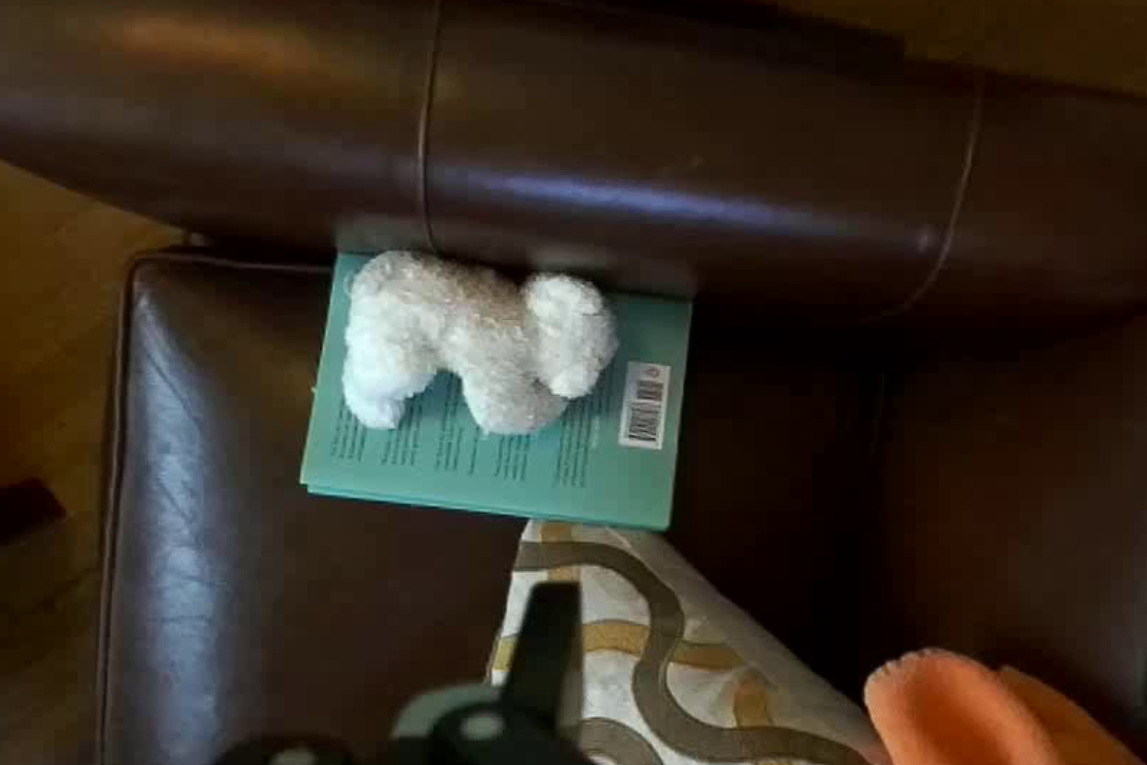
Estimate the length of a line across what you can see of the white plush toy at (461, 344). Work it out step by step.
Real span ~ 16.5 cm
Endpoints: (345, 337), (612, 354)
Span in the image = sqrt((612 - 345)**2 + (354 - 337)**2) = 268 px
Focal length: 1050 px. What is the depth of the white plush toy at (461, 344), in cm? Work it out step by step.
Depth = focal length * real span / span in the image = 1050 * 16.5 / 268 = 64.6 cm
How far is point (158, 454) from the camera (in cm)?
71.5
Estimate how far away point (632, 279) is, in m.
0.641
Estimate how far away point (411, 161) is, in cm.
53.6
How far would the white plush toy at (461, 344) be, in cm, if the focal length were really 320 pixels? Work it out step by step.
Depth = focal length * real span / span in the image = 320 * 16.5 / 268 = 19.7 cm
